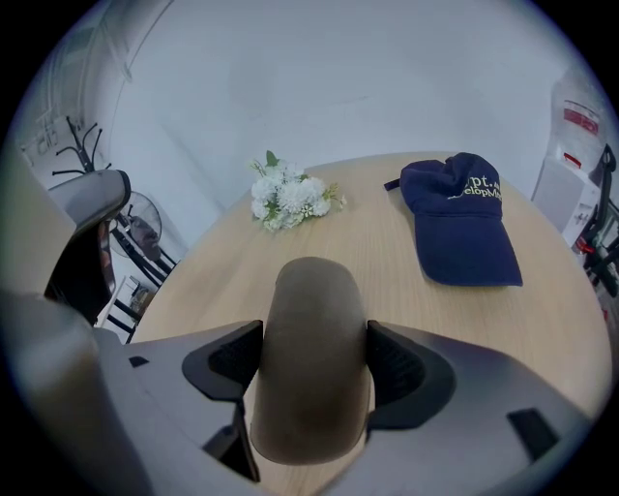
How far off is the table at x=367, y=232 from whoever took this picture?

About 9.2 in from the camera.

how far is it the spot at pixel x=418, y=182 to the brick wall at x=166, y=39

I can't tell, because I don't see any brick wall.

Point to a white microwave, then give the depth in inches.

I can't tell, because I don't see any white microwave.

